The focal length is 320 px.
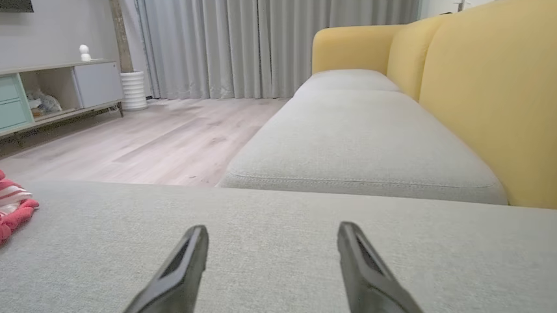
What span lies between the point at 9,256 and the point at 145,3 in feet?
13.489

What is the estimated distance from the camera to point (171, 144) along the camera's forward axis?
211.1cm

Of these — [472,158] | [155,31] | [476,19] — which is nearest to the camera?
[472,158]

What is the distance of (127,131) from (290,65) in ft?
6.445

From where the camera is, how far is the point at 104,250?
1.016ft

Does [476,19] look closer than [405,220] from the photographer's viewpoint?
No

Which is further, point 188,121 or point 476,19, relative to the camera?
point 188,121

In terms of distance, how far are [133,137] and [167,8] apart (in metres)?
2.076

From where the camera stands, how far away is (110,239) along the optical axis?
332mm

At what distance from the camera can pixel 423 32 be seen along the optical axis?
5.309 feet

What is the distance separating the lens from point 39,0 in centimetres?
257.2

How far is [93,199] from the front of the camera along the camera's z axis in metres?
0.444

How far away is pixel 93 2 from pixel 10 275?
356.5 centimetres

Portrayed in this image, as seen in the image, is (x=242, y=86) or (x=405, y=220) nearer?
(x=405, y=220)

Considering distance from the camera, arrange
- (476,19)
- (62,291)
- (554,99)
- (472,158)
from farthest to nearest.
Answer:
(476,19) → (472,158) → (554,99) → (62,291)

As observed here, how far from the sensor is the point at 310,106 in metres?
1.160

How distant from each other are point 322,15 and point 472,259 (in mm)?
3605

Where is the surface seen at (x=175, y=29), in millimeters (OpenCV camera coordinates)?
(-1158, -1415, 3839)

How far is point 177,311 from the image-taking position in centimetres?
7.4

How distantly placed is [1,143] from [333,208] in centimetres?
284.3

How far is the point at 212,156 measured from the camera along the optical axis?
72.53 inches

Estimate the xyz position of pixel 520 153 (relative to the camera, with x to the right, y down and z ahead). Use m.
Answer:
(0.447, -0.005, 0.603)

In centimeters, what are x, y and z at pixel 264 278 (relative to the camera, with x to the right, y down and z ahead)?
(-1.1, 10.4, 26.1)
